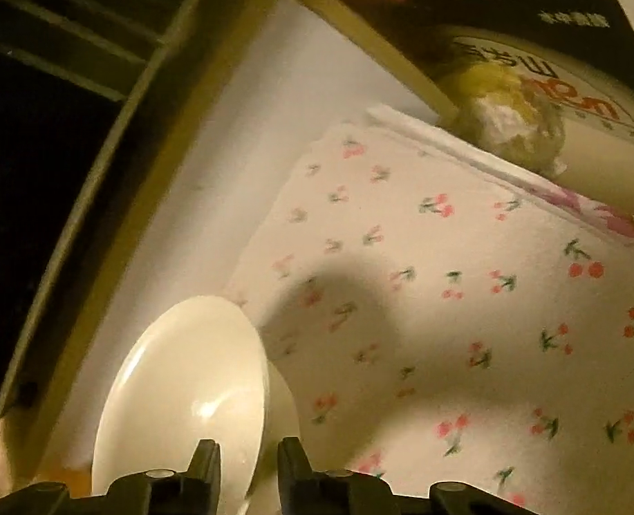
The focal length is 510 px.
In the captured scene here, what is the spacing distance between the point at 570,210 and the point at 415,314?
0.272 ft

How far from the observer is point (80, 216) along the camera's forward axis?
0.262 meters

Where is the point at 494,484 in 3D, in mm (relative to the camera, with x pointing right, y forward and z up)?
(67, 167, -79)

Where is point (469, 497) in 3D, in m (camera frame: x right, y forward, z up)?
(0.028, 0.082, -0.041)

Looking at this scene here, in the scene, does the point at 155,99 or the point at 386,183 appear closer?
the point at 386,183

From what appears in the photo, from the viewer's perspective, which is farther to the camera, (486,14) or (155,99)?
(486,14)

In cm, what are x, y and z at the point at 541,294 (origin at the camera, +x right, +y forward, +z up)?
(8.4, 18.1, -1.2)

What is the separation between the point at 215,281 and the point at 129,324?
0.070 meters

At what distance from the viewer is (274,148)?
1.153ft

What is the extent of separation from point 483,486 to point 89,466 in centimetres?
33.4

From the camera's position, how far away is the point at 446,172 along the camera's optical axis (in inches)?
9.35

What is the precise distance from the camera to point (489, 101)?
0.508 meters

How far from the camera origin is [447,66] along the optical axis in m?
0.562

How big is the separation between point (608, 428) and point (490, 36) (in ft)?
1.415

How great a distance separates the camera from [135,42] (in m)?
0.235

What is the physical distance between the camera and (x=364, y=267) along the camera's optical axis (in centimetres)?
26.3

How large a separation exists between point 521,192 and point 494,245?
26 mm

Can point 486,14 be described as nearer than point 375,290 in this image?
No

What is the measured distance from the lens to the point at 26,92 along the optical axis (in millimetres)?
212

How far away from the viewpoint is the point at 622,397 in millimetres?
144

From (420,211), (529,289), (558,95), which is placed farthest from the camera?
(558,95)

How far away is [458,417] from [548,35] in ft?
1.184

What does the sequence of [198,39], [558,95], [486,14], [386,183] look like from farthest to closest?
[558,95] > [486,14] > [198,39] > [386,183]
